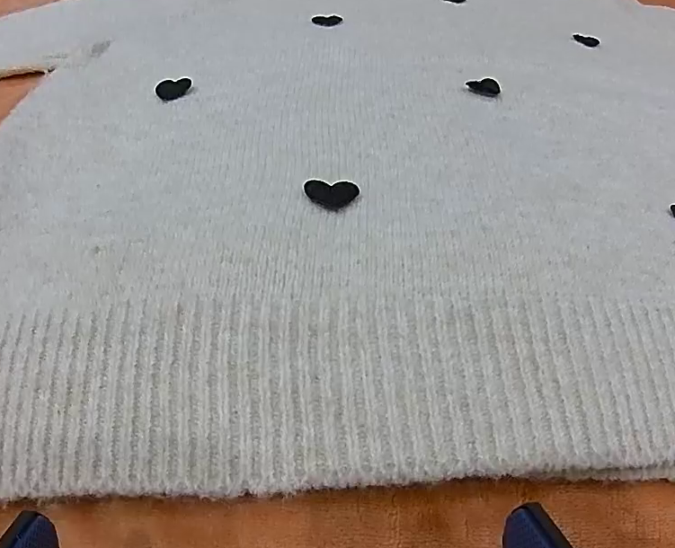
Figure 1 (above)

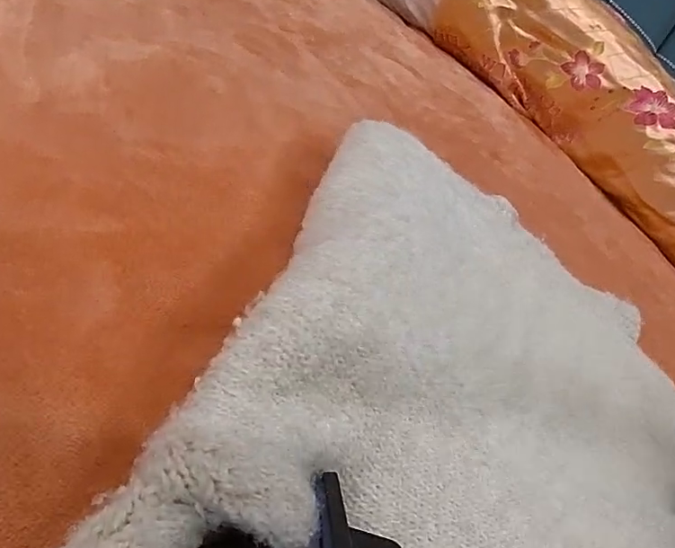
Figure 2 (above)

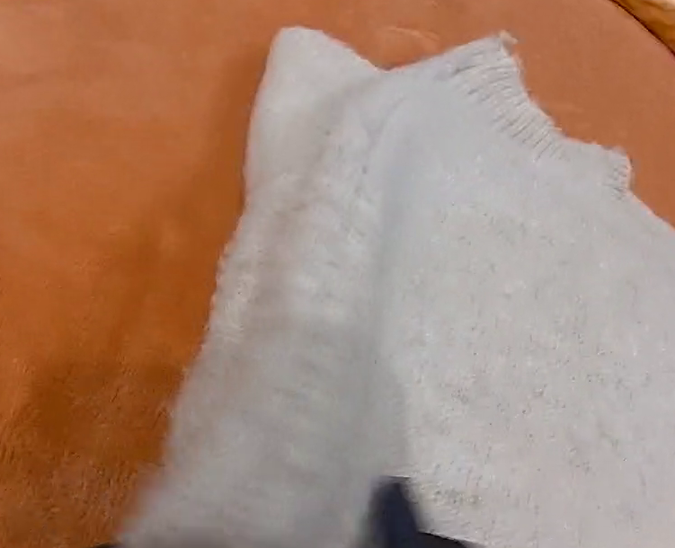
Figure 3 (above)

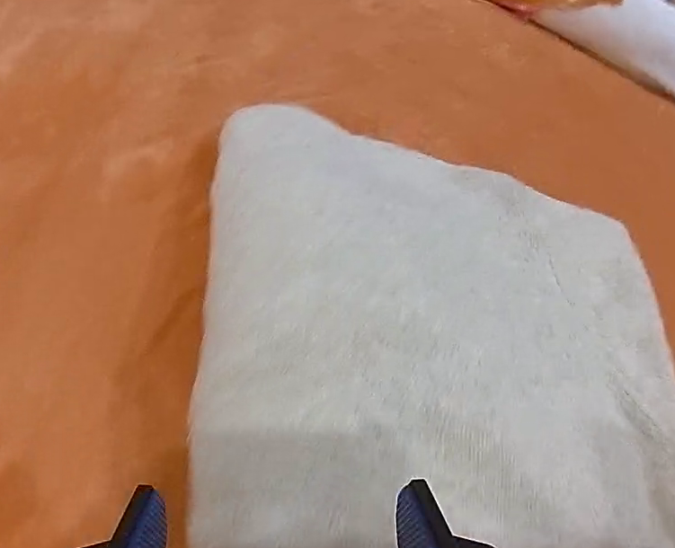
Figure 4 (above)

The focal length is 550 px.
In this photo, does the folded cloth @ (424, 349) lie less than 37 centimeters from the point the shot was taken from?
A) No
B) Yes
B
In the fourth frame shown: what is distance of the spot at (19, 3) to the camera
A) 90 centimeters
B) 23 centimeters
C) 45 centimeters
C
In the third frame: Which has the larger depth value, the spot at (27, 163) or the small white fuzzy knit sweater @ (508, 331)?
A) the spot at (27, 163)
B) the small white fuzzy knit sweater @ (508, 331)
B
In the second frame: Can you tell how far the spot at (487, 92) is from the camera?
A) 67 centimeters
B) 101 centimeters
A
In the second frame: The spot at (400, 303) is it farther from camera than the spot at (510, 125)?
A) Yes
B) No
B
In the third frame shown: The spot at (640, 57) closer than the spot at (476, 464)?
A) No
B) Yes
A
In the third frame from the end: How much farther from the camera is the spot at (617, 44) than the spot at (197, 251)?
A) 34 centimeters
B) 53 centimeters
B
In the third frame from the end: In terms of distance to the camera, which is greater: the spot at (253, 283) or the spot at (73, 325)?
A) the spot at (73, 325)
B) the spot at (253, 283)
B
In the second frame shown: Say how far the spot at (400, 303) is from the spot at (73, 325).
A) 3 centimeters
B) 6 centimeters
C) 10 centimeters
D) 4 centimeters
C
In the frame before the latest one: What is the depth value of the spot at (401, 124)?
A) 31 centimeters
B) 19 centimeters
B
